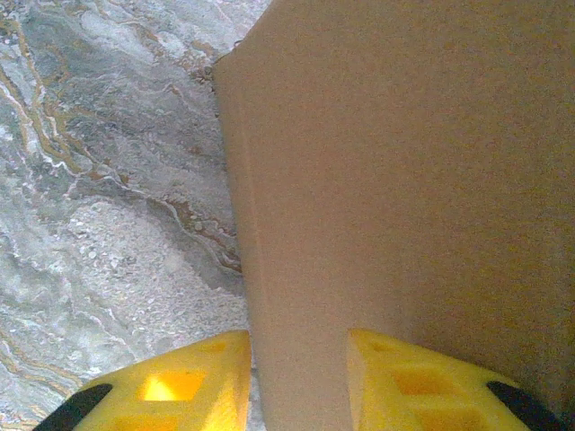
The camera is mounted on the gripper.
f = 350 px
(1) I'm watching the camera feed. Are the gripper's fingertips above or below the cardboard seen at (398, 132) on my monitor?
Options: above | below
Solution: below
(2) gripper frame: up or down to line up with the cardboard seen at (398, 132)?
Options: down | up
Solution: up
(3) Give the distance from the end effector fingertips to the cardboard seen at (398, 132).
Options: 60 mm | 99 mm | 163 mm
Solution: 60 mm
